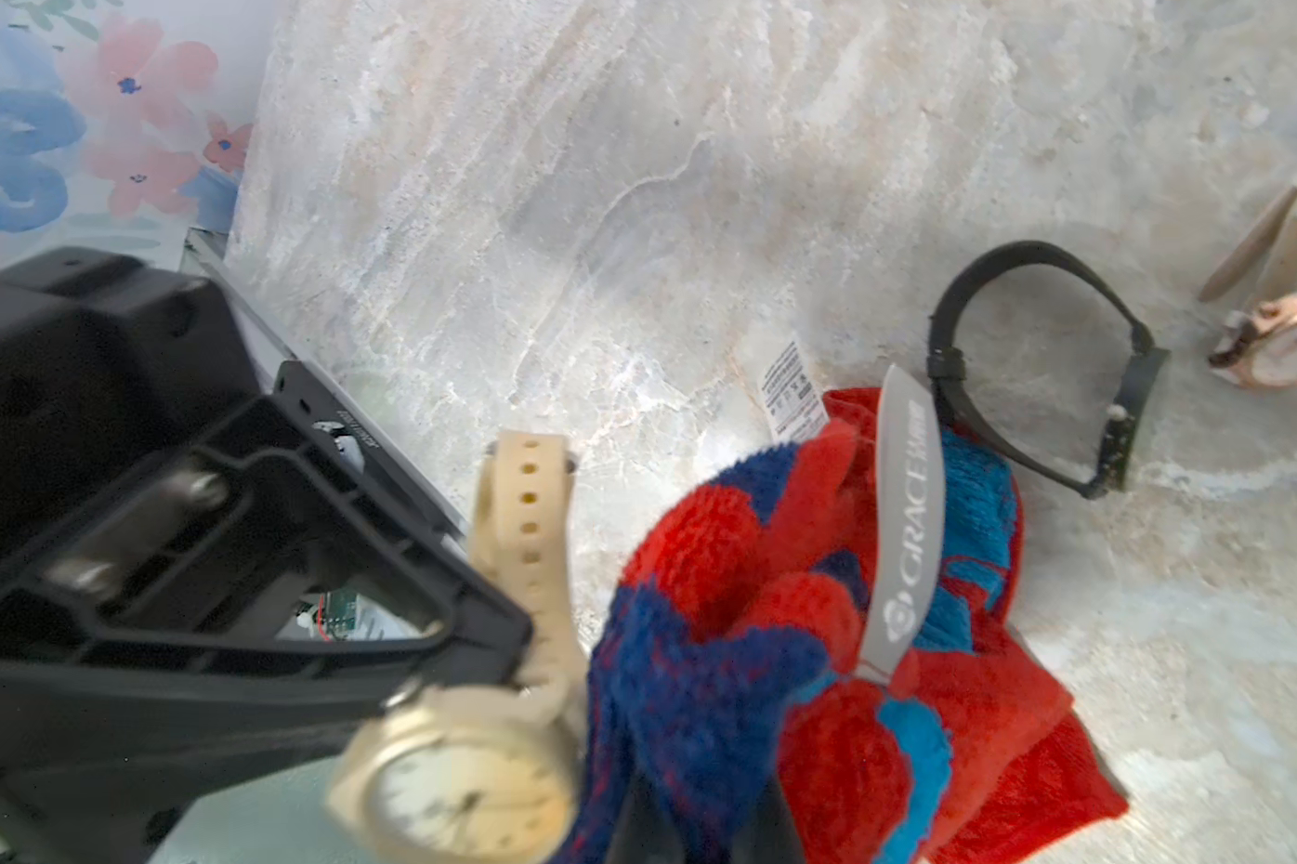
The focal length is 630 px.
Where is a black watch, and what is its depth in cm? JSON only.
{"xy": [946, 369], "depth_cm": 21.9}
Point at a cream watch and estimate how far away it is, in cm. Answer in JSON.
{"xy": [457, 776], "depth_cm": 8.9}
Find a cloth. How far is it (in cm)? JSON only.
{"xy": [729, 629], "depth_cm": 8.3}
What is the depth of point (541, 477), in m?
0.13
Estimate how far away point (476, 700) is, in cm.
9.0
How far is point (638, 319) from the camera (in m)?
0.30
